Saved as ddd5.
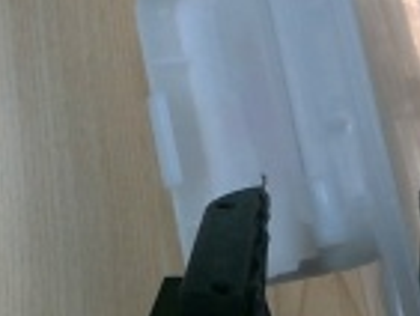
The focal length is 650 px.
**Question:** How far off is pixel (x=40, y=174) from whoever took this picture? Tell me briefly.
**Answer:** Roughly 19.4 cm from the viewpoint.

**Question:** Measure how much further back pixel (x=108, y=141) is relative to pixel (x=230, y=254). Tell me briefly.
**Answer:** By about 10.9 cm.

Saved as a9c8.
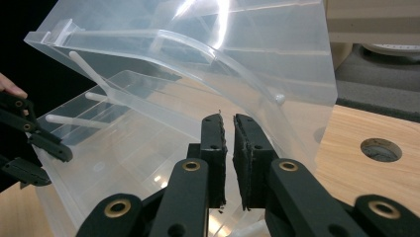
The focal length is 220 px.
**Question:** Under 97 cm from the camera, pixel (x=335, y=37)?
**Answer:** No.

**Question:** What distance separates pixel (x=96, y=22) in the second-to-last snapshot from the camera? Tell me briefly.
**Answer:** 20.1 cm or so.

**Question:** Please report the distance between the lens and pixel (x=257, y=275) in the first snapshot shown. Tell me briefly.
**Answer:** Approximately 8.3 cm.

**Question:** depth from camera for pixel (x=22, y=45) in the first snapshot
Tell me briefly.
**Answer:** Depth: 20.3 cm.

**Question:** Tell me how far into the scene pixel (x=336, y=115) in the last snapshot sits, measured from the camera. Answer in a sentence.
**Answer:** The camera is 40.2 cm from pixel (x=336, y=115) in the last snapshot.

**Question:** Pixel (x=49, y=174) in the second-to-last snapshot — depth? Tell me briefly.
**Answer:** 19.4 cm, roughly.

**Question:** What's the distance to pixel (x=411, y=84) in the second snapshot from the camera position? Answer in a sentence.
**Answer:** It's about 126.6 cm away.

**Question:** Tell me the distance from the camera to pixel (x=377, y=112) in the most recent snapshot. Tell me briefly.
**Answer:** Close to 116.4 cm.

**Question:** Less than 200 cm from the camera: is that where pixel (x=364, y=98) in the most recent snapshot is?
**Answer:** Yes.

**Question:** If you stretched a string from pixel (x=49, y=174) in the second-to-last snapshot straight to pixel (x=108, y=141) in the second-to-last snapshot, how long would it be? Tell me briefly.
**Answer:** Estimated: 2.0 cm.

